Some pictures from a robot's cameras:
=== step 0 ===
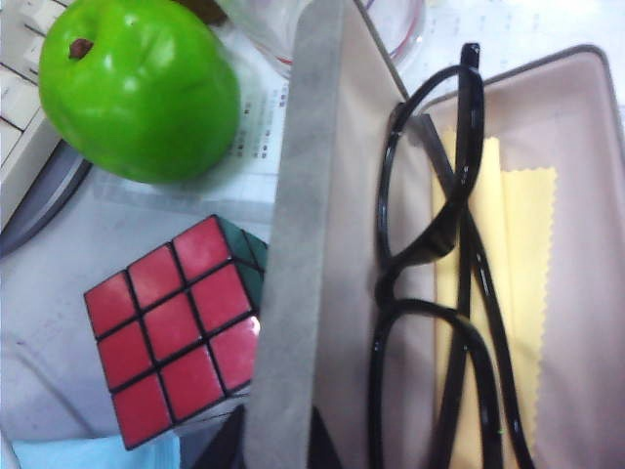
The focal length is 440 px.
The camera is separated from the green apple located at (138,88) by 6.5 inches.
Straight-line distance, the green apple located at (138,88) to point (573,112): 6.0 inches.
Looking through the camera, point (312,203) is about 3.8 inches away.
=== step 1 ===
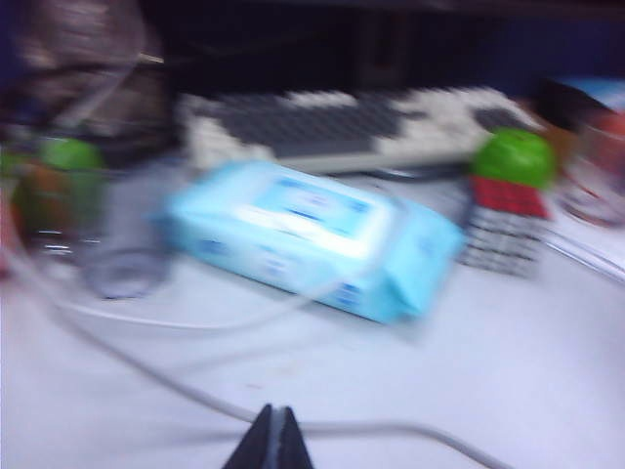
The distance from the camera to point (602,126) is 21.2 inches.
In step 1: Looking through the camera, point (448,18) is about 23.3 inches away.
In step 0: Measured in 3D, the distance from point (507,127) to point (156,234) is 6.5 inches.
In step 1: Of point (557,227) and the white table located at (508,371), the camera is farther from point (557,227).
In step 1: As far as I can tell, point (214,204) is 13.3 inches from the camera.
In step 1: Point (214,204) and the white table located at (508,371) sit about 9.3 inches from each other.
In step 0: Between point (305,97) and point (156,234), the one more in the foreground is point (305,97).
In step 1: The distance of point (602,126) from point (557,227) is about 7.6 inches.
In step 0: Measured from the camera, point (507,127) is 6.1 inches away.
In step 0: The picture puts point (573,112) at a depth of 5.7 inches.
